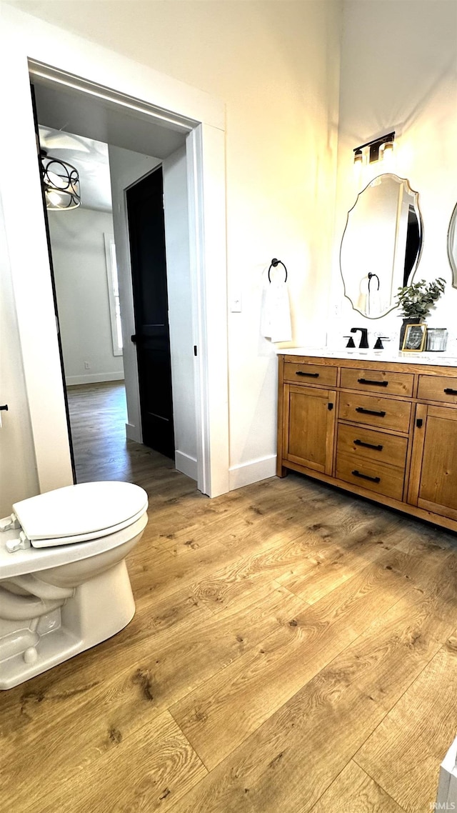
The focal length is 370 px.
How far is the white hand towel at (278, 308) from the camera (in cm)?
220.3
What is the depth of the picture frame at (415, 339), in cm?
205.9
